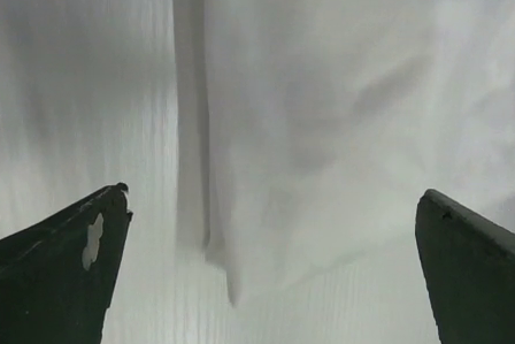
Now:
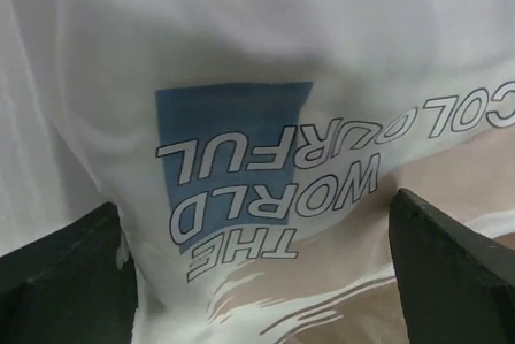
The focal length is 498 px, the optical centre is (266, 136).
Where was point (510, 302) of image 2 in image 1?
on the gripper
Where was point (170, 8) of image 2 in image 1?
out of view
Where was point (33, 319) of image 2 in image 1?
on the gripper
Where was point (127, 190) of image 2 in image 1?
moved
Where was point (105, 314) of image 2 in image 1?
on the gripper
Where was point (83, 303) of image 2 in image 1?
on the gripper
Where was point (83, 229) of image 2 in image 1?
on the gripper
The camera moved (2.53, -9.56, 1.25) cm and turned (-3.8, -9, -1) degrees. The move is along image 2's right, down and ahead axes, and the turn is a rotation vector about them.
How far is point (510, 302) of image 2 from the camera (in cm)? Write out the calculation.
In image 1: it moves with the camera, so can't triangulate
Depth ≈ 7.3 cm
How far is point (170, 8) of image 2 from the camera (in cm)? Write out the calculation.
In image 1: out of view, so can't triangulate
Depth ≈ 10.1 cm
